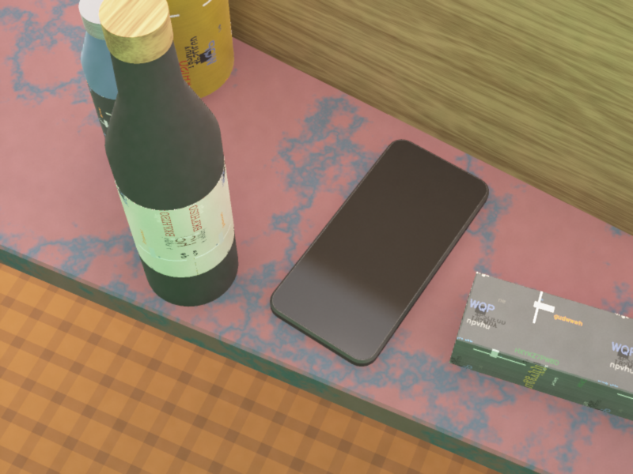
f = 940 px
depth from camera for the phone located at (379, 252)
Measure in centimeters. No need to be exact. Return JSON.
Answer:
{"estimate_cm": 60}
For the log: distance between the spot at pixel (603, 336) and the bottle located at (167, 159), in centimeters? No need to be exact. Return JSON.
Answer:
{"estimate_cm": 27}
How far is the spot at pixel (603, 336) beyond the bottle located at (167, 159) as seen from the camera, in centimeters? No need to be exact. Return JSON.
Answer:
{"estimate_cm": 8}
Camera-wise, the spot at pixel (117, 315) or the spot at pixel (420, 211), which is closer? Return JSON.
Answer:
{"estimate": "spot at pixel (420, 211)"}
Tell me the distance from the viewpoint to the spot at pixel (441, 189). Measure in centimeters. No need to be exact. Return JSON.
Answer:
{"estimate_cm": 63}
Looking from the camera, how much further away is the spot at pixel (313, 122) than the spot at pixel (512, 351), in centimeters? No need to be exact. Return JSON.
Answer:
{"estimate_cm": 13}
